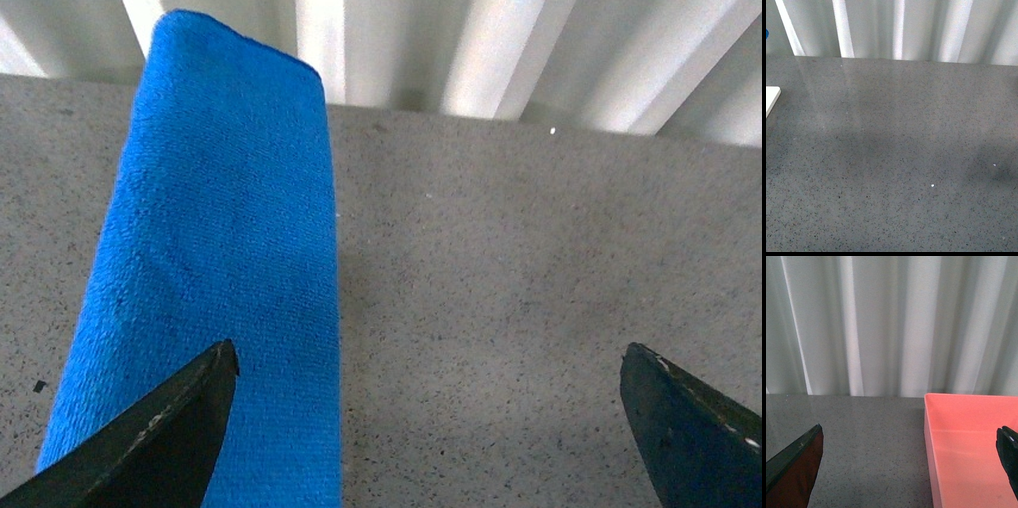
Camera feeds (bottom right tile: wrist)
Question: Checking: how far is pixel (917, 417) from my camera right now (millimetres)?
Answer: Maybe 581 millimetres.

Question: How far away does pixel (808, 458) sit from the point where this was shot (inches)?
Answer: Its depth is about 3.3 inches.

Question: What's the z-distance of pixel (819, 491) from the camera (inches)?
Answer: Maybe 15.1 inches.

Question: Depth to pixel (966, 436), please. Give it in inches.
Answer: 20.4 inches or so.

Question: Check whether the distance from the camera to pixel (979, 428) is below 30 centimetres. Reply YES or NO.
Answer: NO.

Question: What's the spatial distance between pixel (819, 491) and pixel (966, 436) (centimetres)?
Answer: About 35.4 centimetres.

